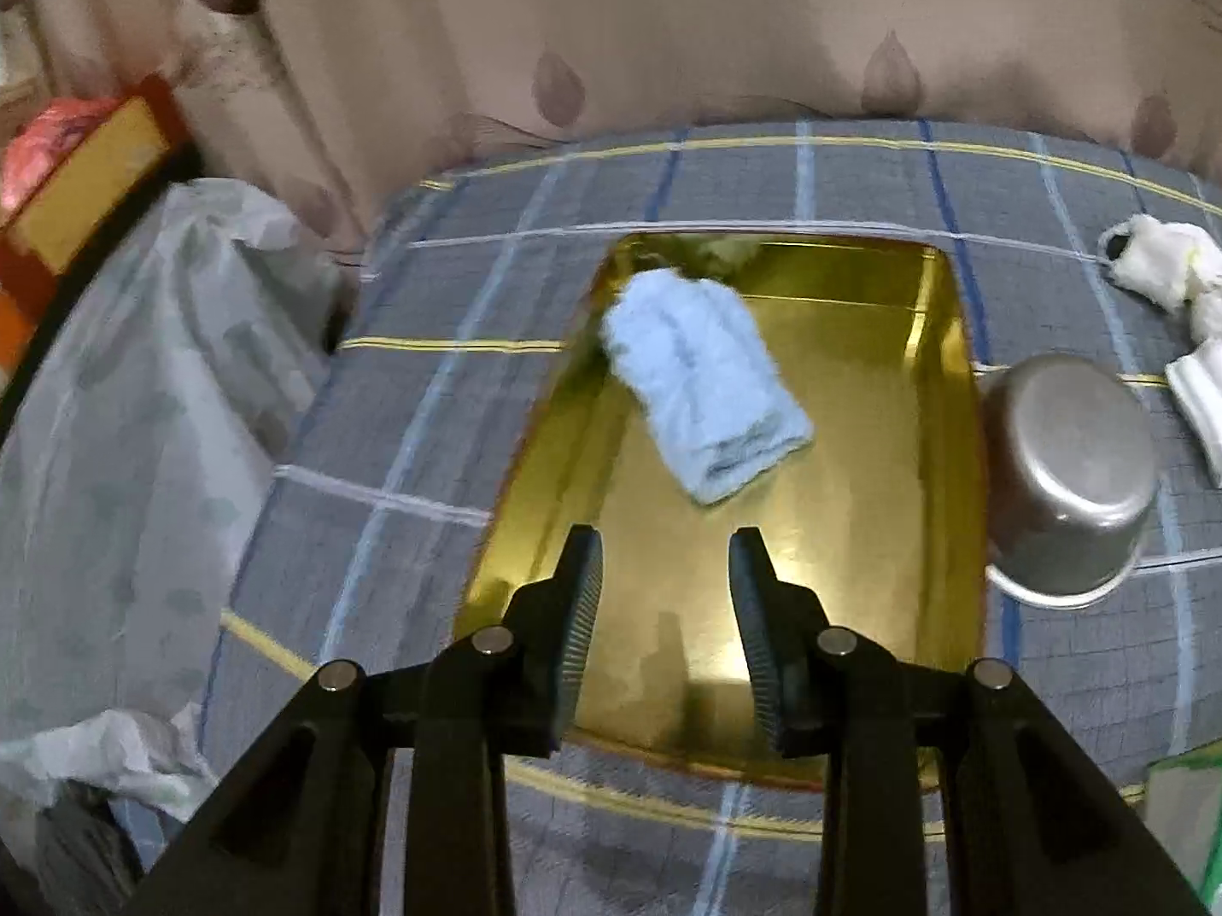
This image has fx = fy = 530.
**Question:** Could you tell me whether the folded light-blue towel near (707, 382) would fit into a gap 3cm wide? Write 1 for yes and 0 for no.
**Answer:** 0

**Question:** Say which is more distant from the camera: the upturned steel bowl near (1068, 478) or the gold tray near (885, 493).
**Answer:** The gold tray is further away.

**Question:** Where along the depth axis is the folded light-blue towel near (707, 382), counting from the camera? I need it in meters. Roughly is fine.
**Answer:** Close to 0.22m.

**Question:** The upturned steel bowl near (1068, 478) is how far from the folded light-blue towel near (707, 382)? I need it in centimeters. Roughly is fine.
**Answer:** About 16cm apart.

